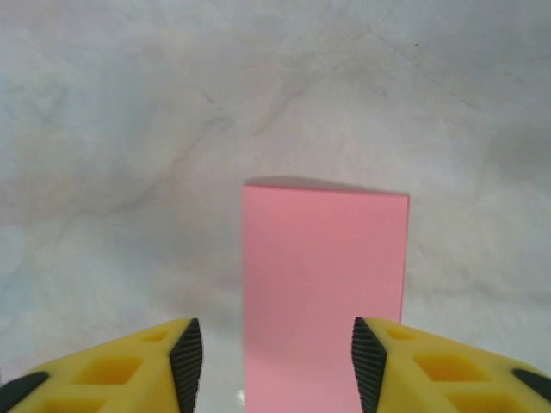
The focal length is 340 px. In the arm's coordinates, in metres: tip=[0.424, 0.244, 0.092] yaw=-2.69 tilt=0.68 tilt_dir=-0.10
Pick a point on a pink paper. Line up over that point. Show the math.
Pink paper: pixel (324, 251)
Going straight down, the gripper lands at: (375, 262)
Error right in the image: about -0.027 m
Error up in the image: about 0.001 m
Image right, in the arm's axes = (cos(yaw), sin(yaw)) = (cos(-2.69), sin(-2.69)) = (-0.900, -0.436)
Image up, in the arm's axes = (-sin(yaw), cos(yaw)) = (0.436, -0.900)
Move = error right * image right + error up * image up = -0.027 * (-0.900, -0.436) + 0.001 * (0.436, -0.900) = (0.025, 0.011) m
Goal = tip + move = (0.424, 0.244) + (0.025, 0.011) = (0.449, 0.255) m
Distance to move = sqrt(0.025^2 + 0.011^2) = 0.027 m
Lined up already (within 0.02 m)? 0.027 >= 0.02, so no
